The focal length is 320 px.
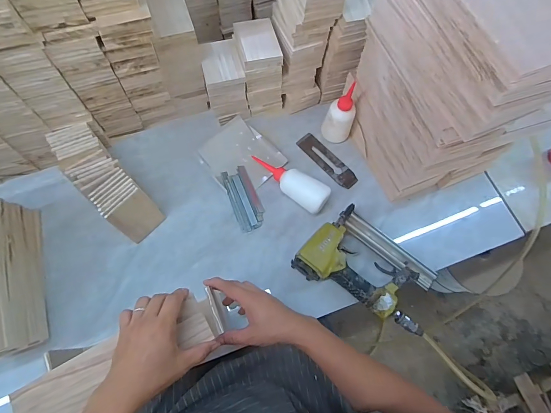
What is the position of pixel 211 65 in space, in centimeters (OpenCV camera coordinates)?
(-12.2, -26.9, 61.9)

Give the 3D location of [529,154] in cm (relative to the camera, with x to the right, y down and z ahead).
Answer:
(51.0, -10.4, 65.0)

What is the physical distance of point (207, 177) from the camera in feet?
2.251

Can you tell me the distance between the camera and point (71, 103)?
22.65 inches

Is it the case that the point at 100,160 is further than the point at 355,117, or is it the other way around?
the point at 355,117

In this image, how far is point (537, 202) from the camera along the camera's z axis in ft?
2.140

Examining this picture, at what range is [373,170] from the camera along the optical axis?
69.9 cm

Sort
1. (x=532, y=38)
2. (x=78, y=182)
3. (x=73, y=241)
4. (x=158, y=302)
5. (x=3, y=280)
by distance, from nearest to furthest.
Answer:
(x=532, y=38) → (x=158, y=302) → (x=3, y=280) → (x=78, y=182) → (x=73, y=241)

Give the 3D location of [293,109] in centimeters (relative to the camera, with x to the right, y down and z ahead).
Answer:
(4.0, -22.5, 74.8)

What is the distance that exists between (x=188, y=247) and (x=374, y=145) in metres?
0.430

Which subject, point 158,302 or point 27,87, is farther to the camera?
point 27,87

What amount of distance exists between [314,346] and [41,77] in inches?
23.11

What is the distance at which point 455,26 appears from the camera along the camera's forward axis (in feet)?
1.245

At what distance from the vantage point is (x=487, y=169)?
2.325 ft

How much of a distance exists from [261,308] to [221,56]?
47.4 cm

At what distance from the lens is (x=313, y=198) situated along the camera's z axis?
2.089ft

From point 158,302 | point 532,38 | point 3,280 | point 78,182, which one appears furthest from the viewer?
point 78,182

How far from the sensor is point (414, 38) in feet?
1.477

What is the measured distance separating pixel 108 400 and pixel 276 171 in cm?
46.5

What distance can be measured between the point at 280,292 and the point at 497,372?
109.5cm

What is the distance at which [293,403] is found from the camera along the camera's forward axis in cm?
51.3

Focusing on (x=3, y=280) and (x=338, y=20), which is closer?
(x=3, y=280)

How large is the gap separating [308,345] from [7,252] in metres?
0.504
